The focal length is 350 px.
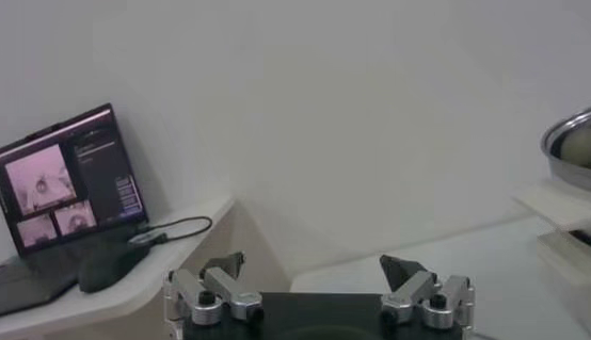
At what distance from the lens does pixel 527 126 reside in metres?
0.609

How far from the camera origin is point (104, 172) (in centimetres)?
73.2

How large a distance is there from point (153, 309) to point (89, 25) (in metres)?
0.651

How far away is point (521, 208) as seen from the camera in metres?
0.640

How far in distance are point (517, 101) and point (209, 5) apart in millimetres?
580

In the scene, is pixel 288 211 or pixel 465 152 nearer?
pixel 465 152

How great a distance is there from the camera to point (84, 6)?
0.698 meters

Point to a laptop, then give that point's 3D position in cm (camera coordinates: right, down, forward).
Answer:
[63, 185], at (-50.2, 3.5, 75.9)

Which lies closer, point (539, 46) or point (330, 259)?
point (539, 46)

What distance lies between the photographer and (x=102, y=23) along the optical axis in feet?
2.297

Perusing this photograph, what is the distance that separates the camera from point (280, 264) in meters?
0.759

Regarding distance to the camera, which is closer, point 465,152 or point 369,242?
point 465,152

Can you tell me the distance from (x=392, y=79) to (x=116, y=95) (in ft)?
1.815

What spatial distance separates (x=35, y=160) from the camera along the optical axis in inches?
30.14

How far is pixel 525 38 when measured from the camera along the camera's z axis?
1.897 ft

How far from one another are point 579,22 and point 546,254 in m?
0.442

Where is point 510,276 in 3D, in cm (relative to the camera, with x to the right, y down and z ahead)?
(31.8, 15.8, 50.9)

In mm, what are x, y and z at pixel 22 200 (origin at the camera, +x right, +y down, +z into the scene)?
(-615, 70, 789)
